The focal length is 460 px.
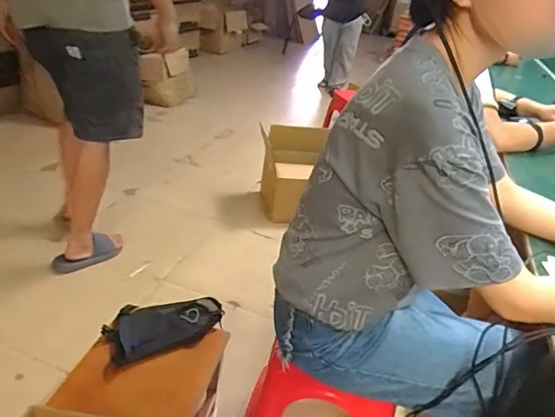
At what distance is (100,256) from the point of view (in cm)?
181.6

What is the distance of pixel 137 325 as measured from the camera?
1.21m

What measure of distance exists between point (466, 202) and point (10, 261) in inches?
70.35

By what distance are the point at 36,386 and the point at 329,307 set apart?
1010 mm

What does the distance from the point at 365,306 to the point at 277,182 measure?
1.74 meters

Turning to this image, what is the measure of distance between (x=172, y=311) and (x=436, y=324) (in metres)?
0.70

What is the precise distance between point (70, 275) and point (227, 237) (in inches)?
25.92

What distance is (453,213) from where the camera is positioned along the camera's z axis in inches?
25.15

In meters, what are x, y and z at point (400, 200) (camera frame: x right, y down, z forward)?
(0.180, -0.012, 0.676)

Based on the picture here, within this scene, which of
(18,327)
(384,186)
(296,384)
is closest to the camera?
(384,186)

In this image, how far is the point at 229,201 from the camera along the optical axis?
104.10 inches

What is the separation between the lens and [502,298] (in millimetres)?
683

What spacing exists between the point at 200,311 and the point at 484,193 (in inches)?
33.86

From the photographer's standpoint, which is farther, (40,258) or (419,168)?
(40,258)

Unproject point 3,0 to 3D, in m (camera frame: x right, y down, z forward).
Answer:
(-0.874, -0.665, 1.472)

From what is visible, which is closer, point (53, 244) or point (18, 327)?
point (18, 327)

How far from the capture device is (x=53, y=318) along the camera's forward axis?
1503mm

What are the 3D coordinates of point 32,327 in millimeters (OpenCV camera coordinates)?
(-782, 382, 1474)

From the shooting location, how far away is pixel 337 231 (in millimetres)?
777

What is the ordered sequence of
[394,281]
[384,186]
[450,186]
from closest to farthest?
[450,186] < [384,186] < [394,281]

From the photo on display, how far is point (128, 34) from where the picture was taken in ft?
4.57

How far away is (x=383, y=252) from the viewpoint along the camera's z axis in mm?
757

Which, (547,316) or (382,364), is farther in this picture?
(382,364)
